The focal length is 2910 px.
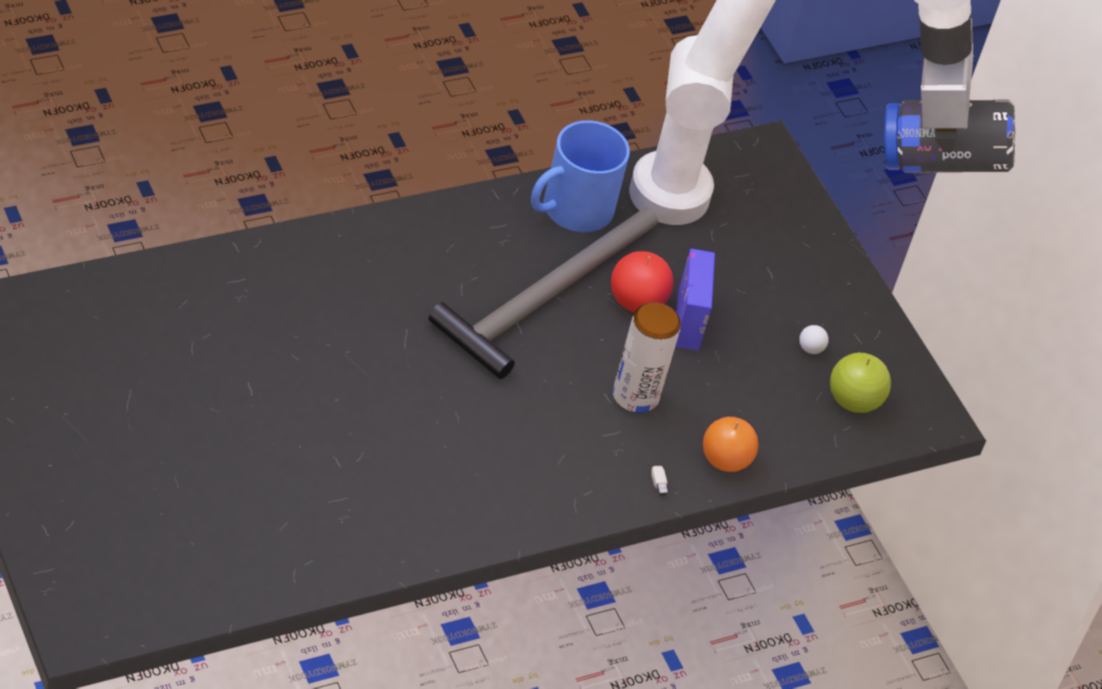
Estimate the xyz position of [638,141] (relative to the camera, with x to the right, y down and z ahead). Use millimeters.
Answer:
(140, -325, 4666)

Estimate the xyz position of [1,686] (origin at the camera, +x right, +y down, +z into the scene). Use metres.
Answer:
(-0.718, 0.447, 3.805)

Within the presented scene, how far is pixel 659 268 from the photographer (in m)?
3.310

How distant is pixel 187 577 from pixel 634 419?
0.548m

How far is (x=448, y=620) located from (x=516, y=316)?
82.1 cm

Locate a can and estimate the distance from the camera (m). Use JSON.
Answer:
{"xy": [646, 356], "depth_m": 3.171}

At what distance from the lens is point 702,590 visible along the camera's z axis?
4094 millimetres

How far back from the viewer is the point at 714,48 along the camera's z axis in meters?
3.261

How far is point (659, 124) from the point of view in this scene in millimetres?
4700

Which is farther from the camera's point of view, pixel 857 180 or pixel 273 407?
pixel 857 180

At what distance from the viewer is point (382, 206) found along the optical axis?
3.392 meters

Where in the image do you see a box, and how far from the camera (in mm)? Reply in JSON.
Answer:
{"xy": [695, 298], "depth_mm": 3272}

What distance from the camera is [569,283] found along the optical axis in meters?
3.339

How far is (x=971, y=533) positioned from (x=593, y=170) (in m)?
0.862

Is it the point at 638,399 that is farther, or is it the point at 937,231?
the point at 937,231

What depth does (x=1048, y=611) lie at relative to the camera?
3.815 meters

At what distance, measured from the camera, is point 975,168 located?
3.332m

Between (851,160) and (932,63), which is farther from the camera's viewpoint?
(851,160)

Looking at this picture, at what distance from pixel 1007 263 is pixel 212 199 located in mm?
1312
